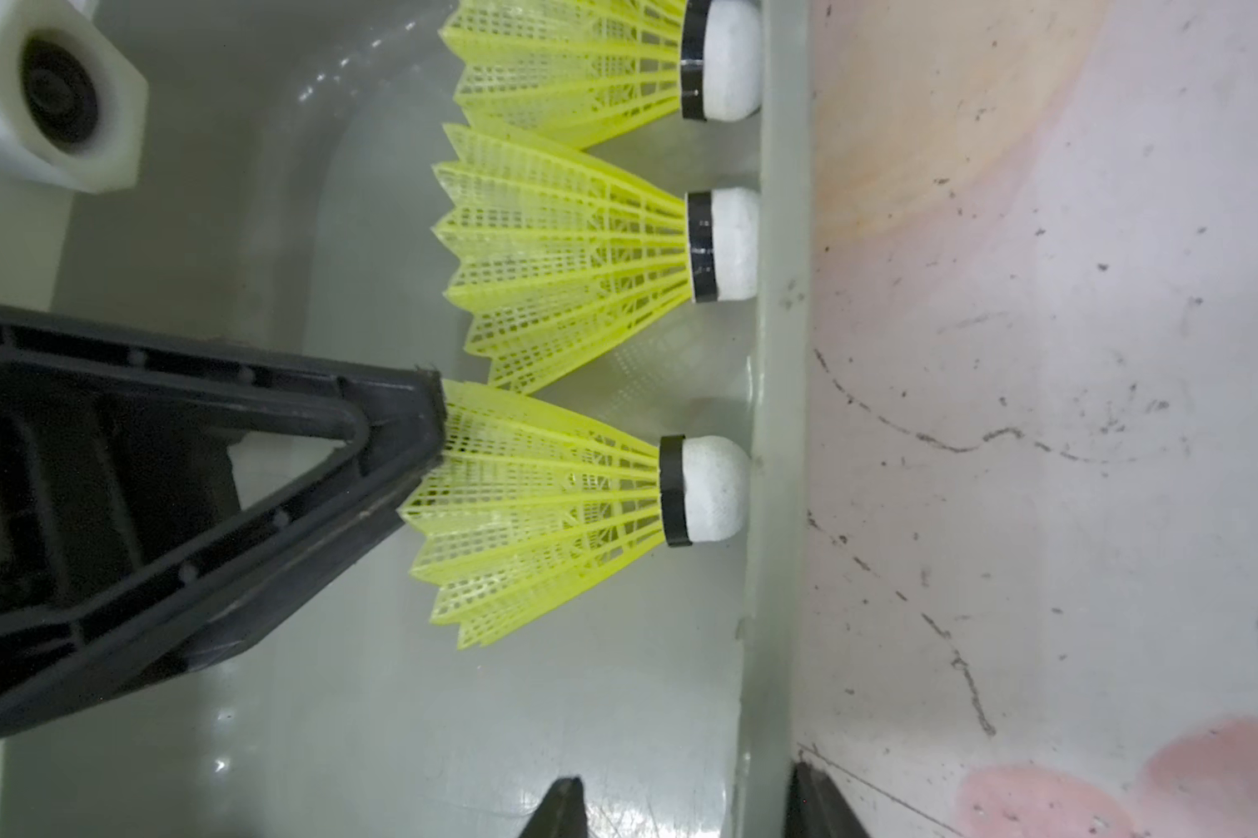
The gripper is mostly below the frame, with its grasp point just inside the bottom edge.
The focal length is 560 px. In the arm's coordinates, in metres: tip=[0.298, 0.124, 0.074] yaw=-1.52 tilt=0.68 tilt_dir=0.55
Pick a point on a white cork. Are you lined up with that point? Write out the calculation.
White cork: at (715, 459)
Spot straight below the gripper: (766, 719)
Offset right in the picture ~ -0.005 m
Offset up in the picture ~ 0.062 m
Picture right, in the arm's axes = (cos(yaw), sin(yaw)) = (cos(-1.52), sin(-1.52)) = (0.051, -0.999)
Picture up, in the arm's axes = (-sin(yaw), cos(yaw)) = (0.999, 0.051)
Move = offset right * picture right + offset up * picture up = -0.005 * (0.051, -0.999) + 0.062 * (0.999, 0.051) = (0.062, 0.008) m
Goal = tip + move = (0.298, 0.124) + (0.062, 0.008) = (0.360, 0.132) m
Length of the move = sqrt(0.062**2 + 0.008**2) = 0.063 m
Lined up (within 0.02 m)? 0.063 >= 0.02, so no
